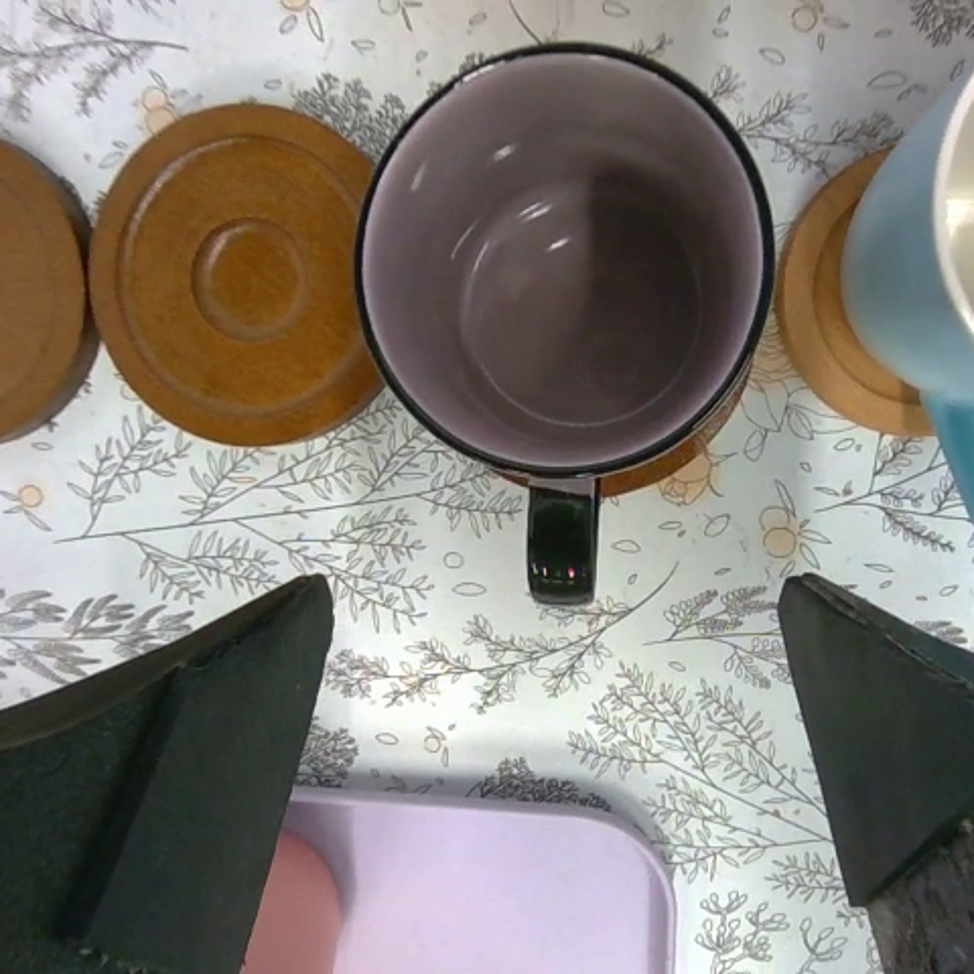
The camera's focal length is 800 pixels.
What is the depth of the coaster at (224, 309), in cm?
25.4
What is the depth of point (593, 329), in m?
0.25
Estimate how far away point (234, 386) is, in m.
0.26
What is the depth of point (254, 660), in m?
0.11
